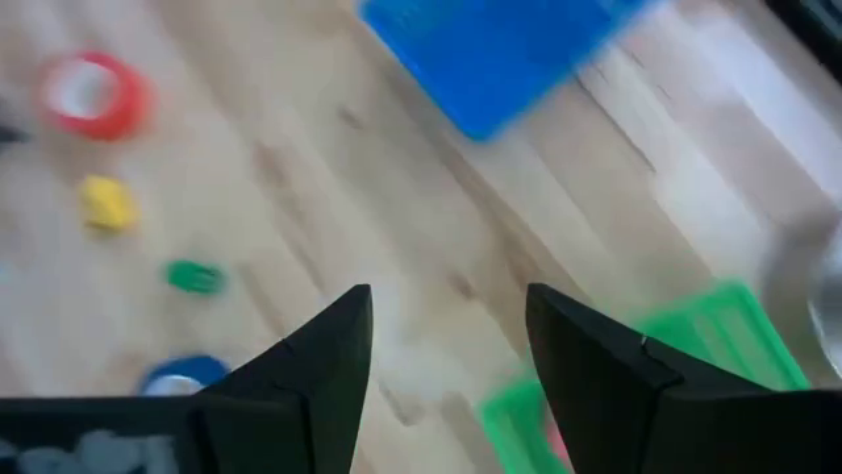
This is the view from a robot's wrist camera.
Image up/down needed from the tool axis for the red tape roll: Up
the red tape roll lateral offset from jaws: 26.6 centimetres left
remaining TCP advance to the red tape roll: 25.3 centimetres
